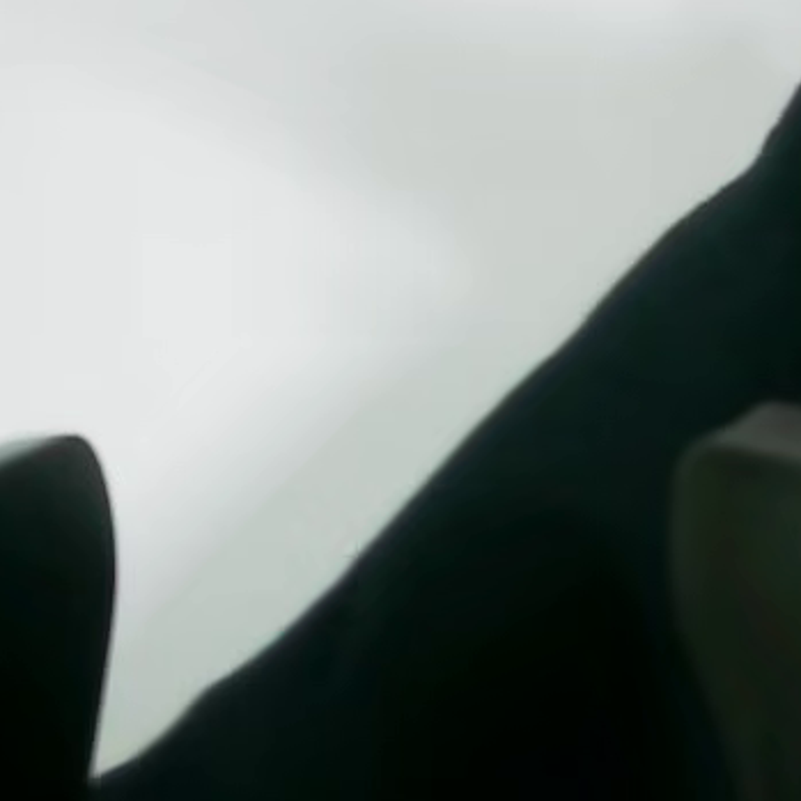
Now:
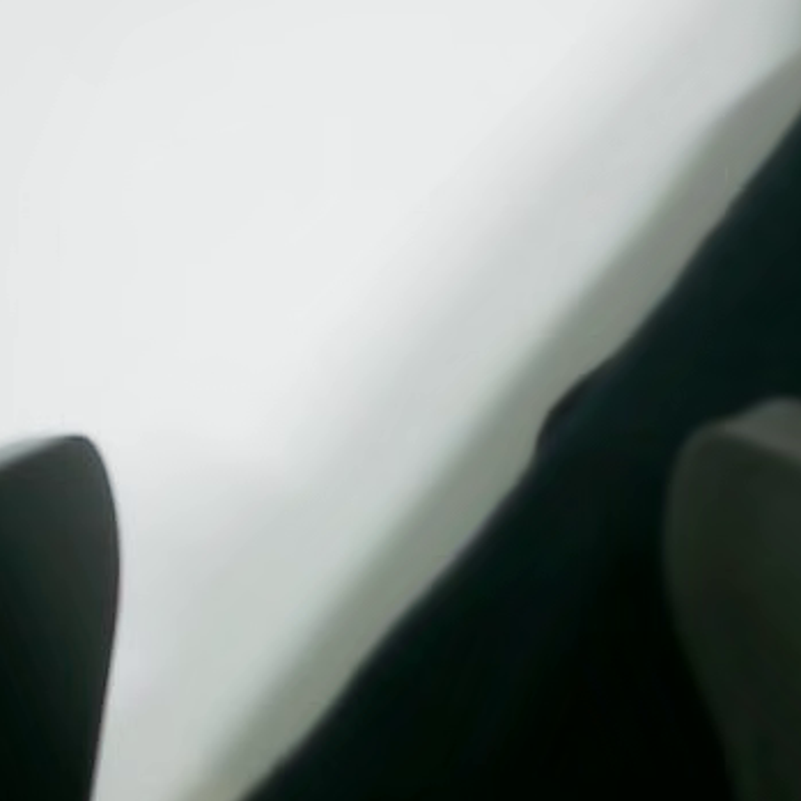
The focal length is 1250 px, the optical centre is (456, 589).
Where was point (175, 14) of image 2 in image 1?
[103, 355]
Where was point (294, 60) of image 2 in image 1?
[197, 387]
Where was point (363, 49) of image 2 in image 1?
[252, 375]
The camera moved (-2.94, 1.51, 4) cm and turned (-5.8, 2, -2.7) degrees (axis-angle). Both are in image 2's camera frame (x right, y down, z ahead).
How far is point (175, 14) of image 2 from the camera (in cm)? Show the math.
Match in image 1: (103, 355)
Lens distortion: small
Corrected for the turn = (103, 355) rotated by (5.8, -2, 2.7) degrees = (61, 200)
Parallax in y = 200 - 14 = 186 px
Pixels from centre = 200 - 589 = -389 px
Depth = (focal length × move down - pixels from centre × move ahead) / parallax = (1250 × 1.51 - (-389) × 4) / 186 = (1887.5 - (-1556)) / 186 = 3443.5 / 186 = 18.5 cm
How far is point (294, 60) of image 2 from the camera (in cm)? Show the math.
Match in image 1: (197, 387)
Lens distortion: small
Corrected for the turn = (197, 387) rotated by (5.8, -2, 2.7) degrees = (158, 239)
Parallax in y = 239 - 60 = 179 px
Pixels from centre = 239 - 589 = -350 px
Depth = (focal length × move down - pixels from centre × move ahead) / parallax = (1250 × 1.51 - (-350) × 4) / 179 = (1887.5 - (-1400)) / 179 = 3287.5 / 179 = 18.4 cm
